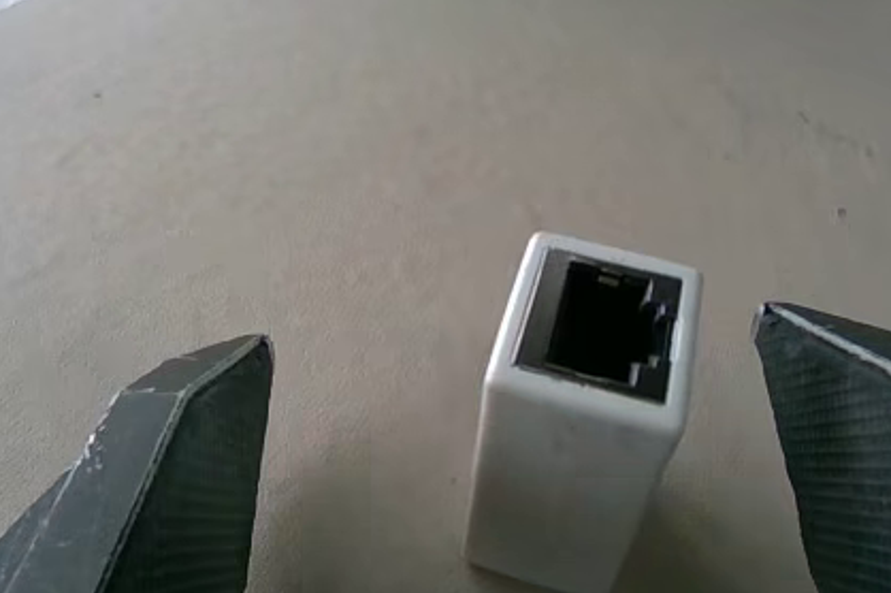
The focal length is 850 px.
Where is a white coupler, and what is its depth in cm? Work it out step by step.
Position in the image: (587, 410)
Edges: (482, 394), (679, 443)
Size in the image = √((679 - 482)² + (443 - 394)²) = 203 px
Real size ≈ 1.9 cm
Distance from the camera = focal length × real size / size in the image = 850 × 1.9 / 203 = 8.0 cm
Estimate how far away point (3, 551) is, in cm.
6.3
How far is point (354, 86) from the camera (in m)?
0.17
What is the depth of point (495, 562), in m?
0.10
